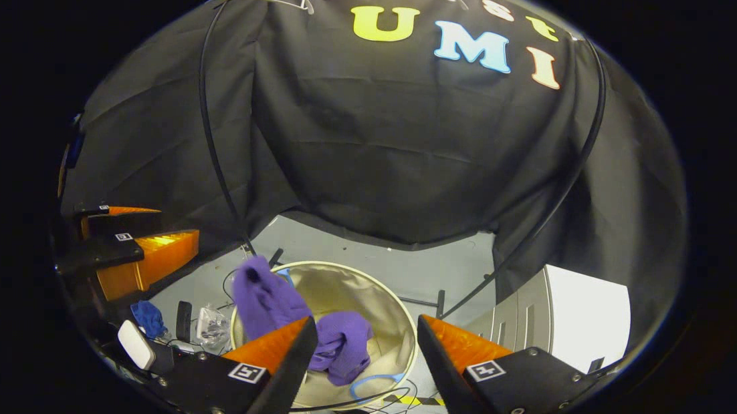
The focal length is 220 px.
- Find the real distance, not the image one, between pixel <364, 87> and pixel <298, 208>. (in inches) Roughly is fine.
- About 34in
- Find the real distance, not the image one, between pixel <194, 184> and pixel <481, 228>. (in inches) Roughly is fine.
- About 61in
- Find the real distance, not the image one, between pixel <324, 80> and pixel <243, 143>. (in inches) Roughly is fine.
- About 20in
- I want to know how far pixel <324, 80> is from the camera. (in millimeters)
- About 765mm
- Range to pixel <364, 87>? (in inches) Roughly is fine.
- About 31in
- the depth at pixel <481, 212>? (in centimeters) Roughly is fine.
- About 111cm
